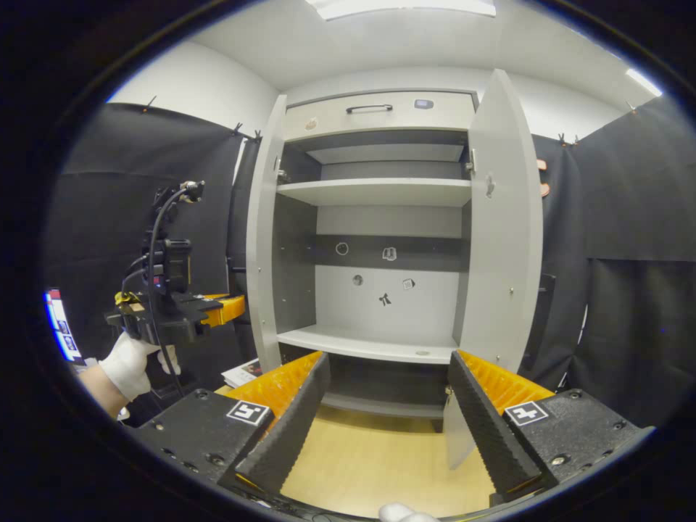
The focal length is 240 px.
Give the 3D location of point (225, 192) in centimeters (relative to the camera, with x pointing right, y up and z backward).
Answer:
(-69.7, 42.4, -111.6)

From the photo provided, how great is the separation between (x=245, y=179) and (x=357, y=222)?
2.507 ft

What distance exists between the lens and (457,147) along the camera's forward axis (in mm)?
533

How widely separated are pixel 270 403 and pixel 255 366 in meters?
0.876

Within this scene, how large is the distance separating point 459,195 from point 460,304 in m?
0.377

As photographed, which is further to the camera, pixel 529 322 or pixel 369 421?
pixel 369 421

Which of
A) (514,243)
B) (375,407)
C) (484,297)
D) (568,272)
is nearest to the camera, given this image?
(514,243)

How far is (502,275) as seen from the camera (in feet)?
0.840

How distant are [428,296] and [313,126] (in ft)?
2.388

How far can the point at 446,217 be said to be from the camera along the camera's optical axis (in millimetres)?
740

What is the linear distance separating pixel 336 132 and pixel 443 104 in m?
0.287

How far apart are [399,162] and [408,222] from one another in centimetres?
25.4

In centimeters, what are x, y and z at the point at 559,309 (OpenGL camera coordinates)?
(102.6, -27.5, -77.0)

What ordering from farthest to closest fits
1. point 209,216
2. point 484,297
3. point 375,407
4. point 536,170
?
point 209,216
point 375,407
point 484,297
point 536,170

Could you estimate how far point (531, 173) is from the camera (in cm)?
16.9

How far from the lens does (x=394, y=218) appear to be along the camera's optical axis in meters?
0.802

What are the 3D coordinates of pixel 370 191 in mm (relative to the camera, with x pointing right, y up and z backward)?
(54, 201, -570)

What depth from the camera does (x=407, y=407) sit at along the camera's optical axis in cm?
54.7

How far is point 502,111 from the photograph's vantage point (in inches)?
7.70

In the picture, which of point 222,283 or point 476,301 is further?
point 222,283

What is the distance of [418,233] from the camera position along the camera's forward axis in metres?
0.781

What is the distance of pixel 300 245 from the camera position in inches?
30.21

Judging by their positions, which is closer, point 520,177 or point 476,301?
point 520,177
